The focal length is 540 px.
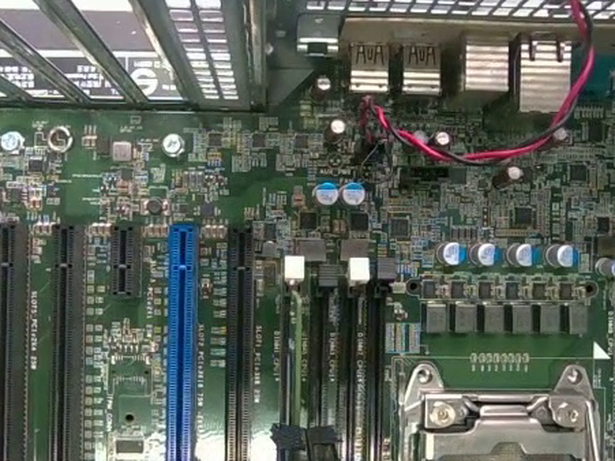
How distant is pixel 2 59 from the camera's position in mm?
150

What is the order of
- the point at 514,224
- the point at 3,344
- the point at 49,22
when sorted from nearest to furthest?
the point at 49,22 < the point at 3,344 < the point at 514,224

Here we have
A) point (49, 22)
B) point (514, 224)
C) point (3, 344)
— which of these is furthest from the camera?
point (514, 224)

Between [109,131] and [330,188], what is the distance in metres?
0.084

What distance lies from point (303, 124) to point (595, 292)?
0.127 m

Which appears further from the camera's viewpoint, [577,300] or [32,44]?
[577,300]

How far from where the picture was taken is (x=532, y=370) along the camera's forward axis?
0.667ft

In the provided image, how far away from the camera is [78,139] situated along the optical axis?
19.4cm

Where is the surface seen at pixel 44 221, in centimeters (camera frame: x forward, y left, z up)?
(19.2, 9.7, 0.3)

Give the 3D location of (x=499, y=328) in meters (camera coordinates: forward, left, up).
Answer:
(0.199, -0.070, -0.036)

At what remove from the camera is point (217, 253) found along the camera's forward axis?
196 millimetres

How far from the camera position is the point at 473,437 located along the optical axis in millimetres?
194

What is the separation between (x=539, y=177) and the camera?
0.207 meters

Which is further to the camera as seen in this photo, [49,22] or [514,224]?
[514,224]

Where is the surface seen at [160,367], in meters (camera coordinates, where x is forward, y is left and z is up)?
(0.193, 0.054, -0.050)

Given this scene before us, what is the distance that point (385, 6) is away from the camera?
16.1 cm

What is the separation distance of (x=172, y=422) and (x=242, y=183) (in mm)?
89

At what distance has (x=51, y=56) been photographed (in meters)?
0.147

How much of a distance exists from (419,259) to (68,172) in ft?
0.438

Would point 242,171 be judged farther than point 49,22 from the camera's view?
Yes

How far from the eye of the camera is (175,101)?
18.8 centimetres

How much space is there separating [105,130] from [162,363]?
0.290ft

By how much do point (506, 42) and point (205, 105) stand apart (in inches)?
4.07
